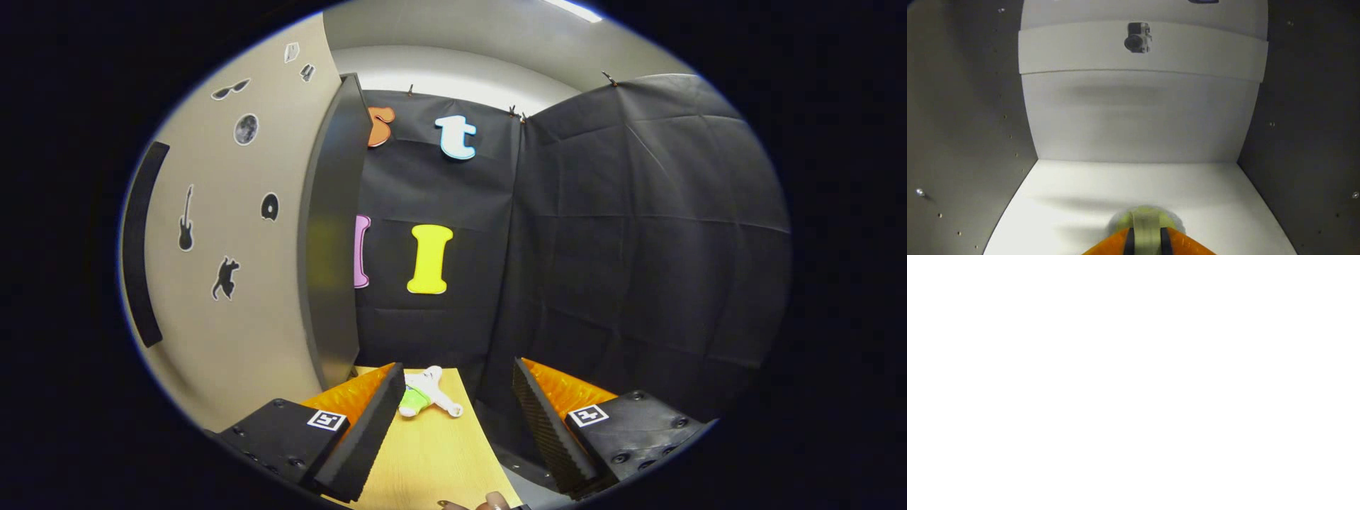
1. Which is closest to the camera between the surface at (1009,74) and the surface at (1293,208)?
The surface at (1293,208)
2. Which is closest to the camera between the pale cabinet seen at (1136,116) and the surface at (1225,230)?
The surface at (1225,230)
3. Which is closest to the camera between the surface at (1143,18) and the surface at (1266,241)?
The surface at (1266,241)
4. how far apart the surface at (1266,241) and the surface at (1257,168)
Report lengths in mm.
126 mm
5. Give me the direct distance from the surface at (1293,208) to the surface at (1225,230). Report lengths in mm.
89 mm
